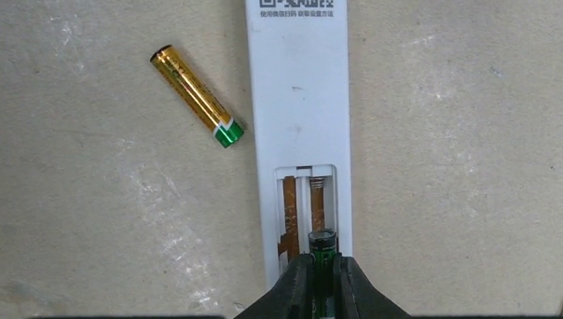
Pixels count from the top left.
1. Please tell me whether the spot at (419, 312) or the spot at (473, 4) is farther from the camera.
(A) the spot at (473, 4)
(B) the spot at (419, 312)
B
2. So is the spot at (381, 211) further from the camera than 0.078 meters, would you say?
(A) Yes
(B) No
A
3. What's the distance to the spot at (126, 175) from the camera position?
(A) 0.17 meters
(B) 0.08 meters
A
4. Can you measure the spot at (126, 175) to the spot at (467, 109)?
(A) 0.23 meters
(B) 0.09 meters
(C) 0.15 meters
C
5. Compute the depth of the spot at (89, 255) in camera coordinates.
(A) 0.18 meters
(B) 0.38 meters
A
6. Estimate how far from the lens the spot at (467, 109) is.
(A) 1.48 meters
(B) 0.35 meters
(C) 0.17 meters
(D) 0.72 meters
C
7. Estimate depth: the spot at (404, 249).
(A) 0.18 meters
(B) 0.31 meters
A
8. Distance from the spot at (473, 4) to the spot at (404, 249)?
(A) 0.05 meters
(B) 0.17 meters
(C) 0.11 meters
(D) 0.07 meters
C
